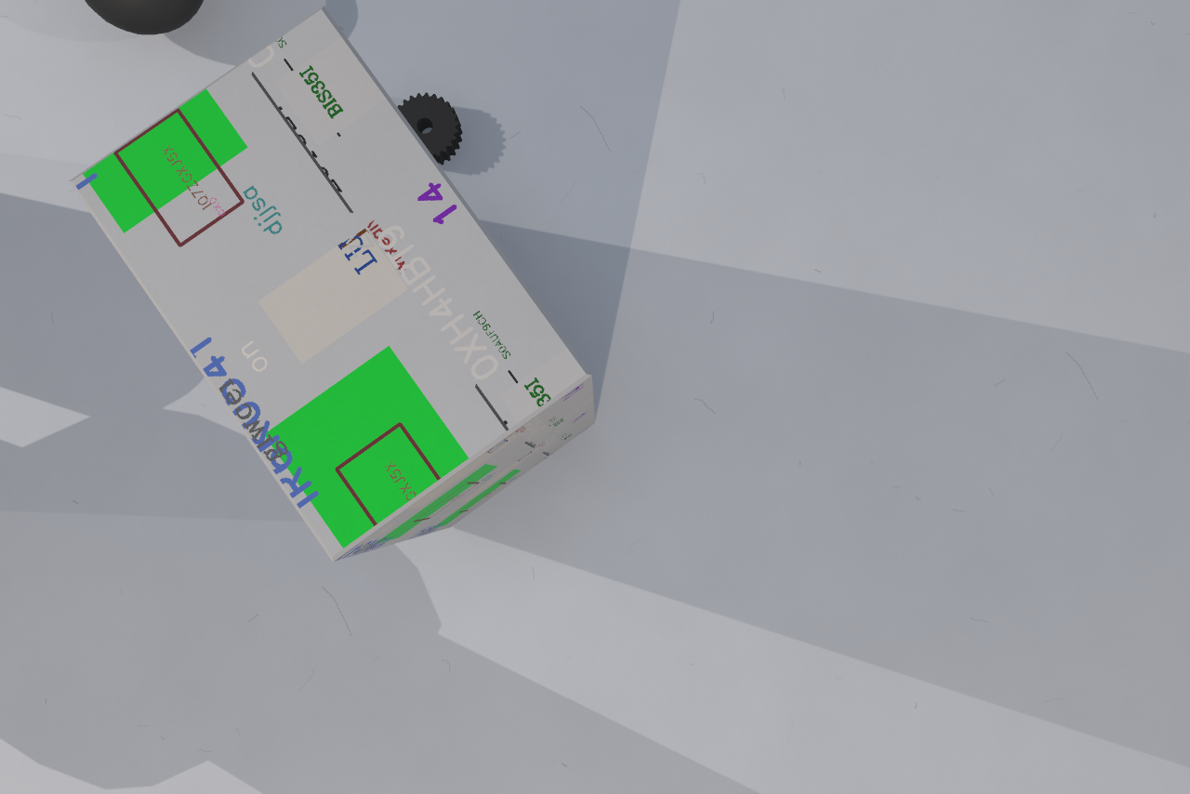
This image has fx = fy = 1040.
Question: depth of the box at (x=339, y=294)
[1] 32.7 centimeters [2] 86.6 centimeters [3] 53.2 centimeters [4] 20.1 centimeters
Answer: 4

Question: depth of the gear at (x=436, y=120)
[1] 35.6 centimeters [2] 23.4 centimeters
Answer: 1

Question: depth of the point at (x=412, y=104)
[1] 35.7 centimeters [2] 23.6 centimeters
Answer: 1

